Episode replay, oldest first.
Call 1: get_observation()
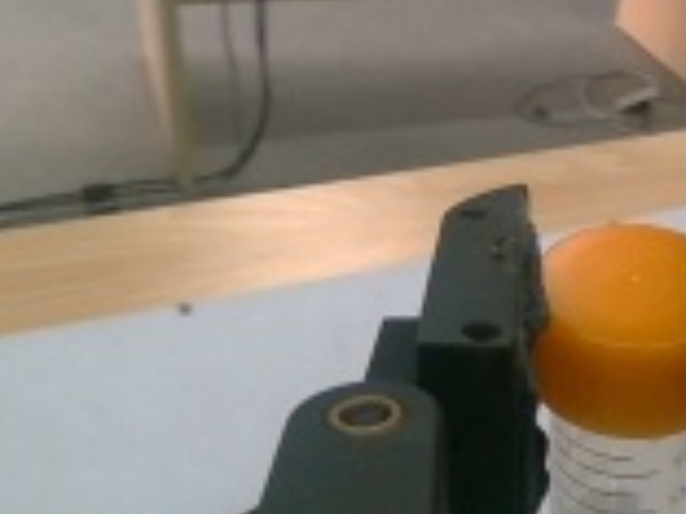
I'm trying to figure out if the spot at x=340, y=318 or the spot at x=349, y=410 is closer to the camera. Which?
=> The spot at x=349, y=410.
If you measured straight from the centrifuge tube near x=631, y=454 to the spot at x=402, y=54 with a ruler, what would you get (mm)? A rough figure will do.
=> Approx. 2113 mm.
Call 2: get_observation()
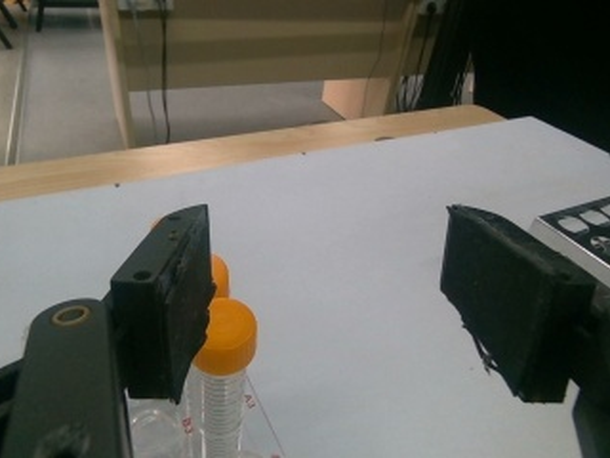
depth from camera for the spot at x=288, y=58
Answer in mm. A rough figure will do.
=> Approx. 1578 mm.
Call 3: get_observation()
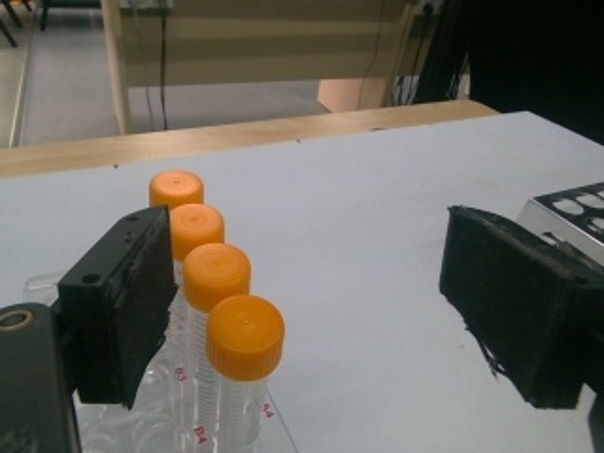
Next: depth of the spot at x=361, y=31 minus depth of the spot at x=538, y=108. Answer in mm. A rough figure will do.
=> Approx. 380 mm.
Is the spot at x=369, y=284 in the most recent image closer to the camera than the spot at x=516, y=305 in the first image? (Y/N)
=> N.
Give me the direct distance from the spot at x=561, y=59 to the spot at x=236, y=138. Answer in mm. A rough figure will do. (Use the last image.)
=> Approx. 1075 mm.
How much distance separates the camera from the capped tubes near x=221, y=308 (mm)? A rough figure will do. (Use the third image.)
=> Approx. 108 mm.
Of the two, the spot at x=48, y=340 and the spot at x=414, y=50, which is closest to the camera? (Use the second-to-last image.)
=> The spot at x=48, y=340.
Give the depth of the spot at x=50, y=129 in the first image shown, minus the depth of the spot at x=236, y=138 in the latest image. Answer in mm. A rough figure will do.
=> 1413 mm.
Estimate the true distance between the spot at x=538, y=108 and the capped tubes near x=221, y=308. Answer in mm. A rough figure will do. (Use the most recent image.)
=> Approx. 1397 mm.
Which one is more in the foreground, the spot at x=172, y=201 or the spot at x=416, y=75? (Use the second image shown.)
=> The spot at x=172, y=201.
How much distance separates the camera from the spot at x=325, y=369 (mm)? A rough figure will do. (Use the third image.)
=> Approx. 239 mm.
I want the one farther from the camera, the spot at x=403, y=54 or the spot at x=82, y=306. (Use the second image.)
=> The spot at x=403, y=54.
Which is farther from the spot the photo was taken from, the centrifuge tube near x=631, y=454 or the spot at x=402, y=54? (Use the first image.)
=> The spot at x=402, y=54.
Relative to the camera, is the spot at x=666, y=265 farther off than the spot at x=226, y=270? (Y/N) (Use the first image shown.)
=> N.
